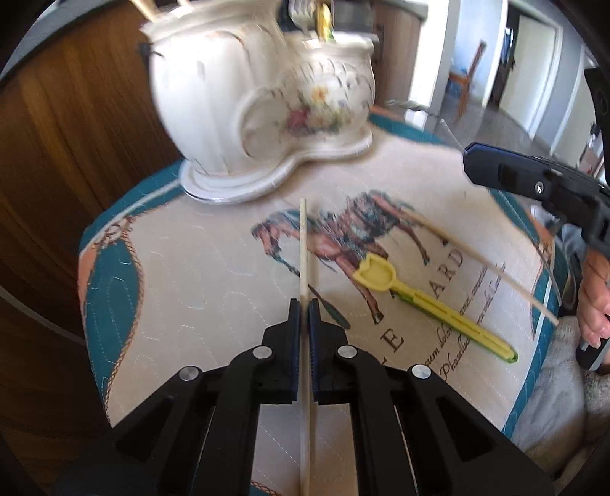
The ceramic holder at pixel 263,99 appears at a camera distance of 110 millimeters.
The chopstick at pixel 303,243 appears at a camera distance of 155 millimeters.
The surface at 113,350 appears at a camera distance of 109 millimeters.
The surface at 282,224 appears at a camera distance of 169 millimeters.
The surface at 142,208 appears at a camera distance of 177 millimeters.
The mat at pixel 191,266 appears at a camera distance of 149 millimeters.
